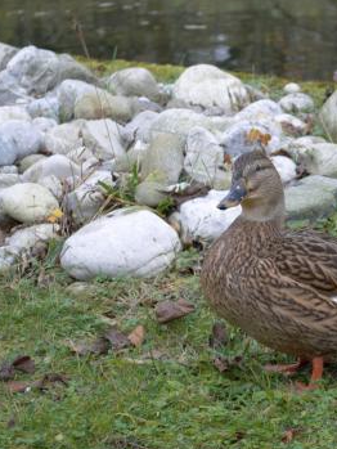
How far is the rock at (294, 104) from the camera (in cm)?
831.2
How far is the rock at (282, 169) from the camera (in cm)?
656.6
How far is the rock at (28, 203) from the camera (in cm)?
590.2
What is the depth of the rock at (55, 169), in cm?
638.3
